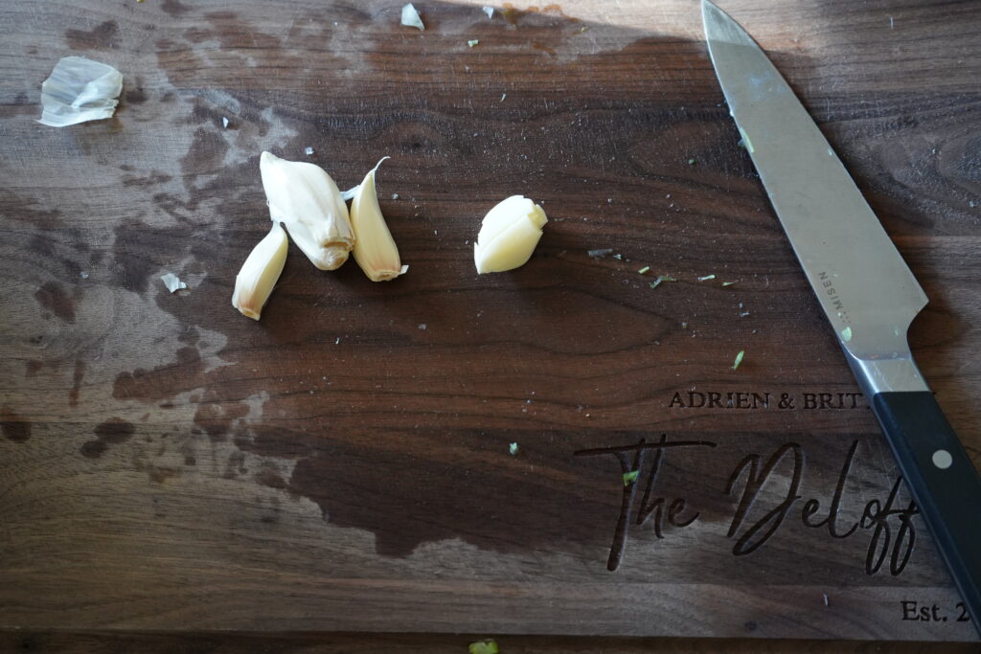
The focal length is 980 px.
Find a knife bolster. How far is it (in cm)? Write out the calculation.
Position in the image: (887, 374)
Endpoints: (852, 370), (925, 379)
Size in the image = √((925 - 852)² + (379 - 370)²) = 74 px
Actual size ≈ 3.2 cm
Depth = focal length × actual size / size in the image = 980 × 3.2 / 74 = 42.4 cm
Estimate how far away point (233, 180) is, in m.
0.457
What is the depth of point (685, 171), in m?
0.456
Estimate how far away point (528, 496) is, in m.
0.434
